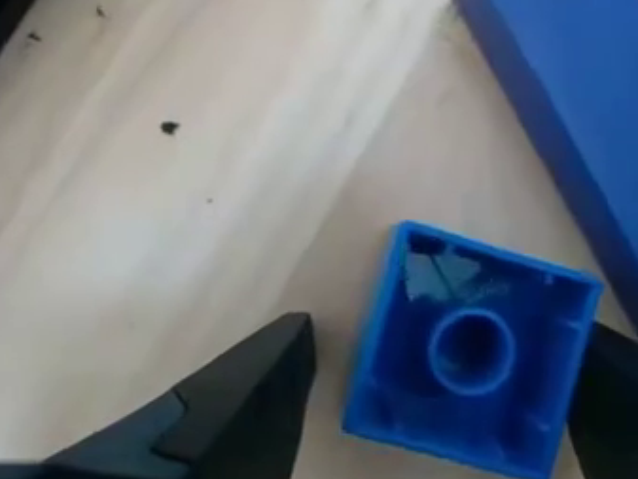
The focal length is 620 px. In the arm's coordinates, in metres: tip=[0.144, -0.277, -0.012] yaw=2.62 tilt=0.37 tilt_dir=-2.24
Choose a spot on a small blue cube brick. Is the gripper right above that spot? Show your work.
Small blue cube brick: at (468, 353)
Where the gripper would land: (430, 335)
Error right in the picture ≈ 0.003 m
Error up in the picture ≈ -0.001 m
Picture right, in the arm's axes = (cos(yaw), sin(yaw)) = (cos(2.62), sin(2.62)) = (-0.867, 0.498)
Picture up, in the arm's axes = (-sin(yaw), cos(yaw)) = (-0.498, -0.867)
Move = error right * picture right + error up * picture up = 0.003 * (-0.867, 0.498) + (-0.001) * (-0.498, -0.867) = (-0.002, 0.002) m
New position = tip + move = (0.144, -0.277) + (-0.002, 0.002) = (0.142, -0.275) m
Length of the move = sqrt((-0.002)^2 + 0.002^2) = 0.003 m
Lined up (within 0.02 m)? 0.003 < 0.02, so yes
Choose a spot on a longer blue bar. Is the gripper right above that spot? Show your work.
Longer blue bar: at (625, 122)
Where the gripper would land: (430, 335)
Error right in the picture ≈ 0.030 m
Error up in the picture ≈ 0.036 m
Picture right, in the arm's axes = (cos(yaw), sin(yaw)) = (cos(2.62), sin(2.62)) = (-0.867, 0.498)
Picture up, in the arm's axes = (-sin(yaw), cos(yaw)) = (-0.498, -0.867)
Move = error right * picture right + error up * picture up = 0.030 * (-0.867, 0.498) + 0.036 * (-0.498, -0.867) = (-0.044, -0.016) m
New position = tip + move = (0.144, -0.277) + (-0.044, -0.016) = (0.100, -0.293) m
Length of the move = sqrt((-0.044)^2 + (-0.016)^2) = 0.047 m
Lined up (within 0.02 m)? 0.047 >= 0.02, so no
